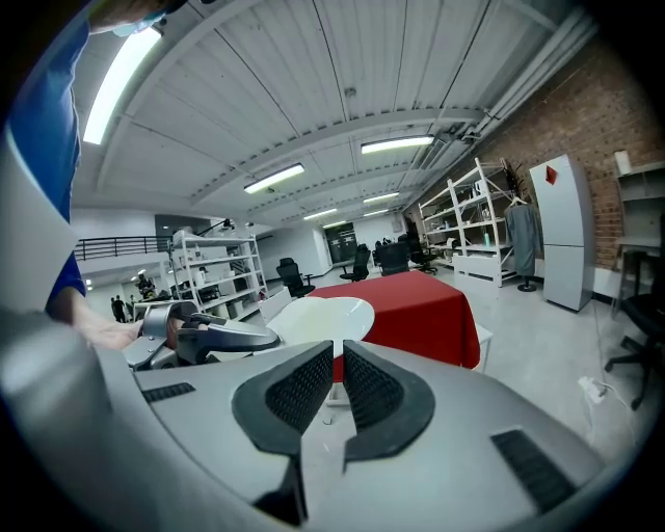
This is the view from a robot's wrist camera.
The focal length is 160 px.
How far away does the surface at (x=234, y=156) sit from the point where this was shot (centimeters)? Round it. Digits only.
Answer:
205
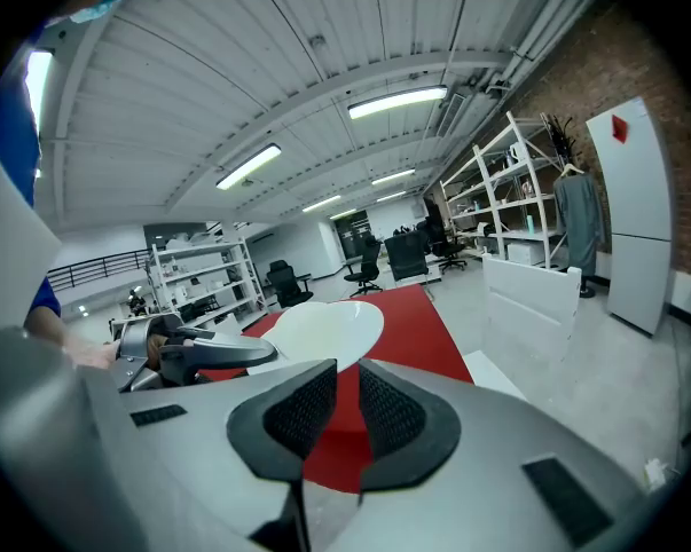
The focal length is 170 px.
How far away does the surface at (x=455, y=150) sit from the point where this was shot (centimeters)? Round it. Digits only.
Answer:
345
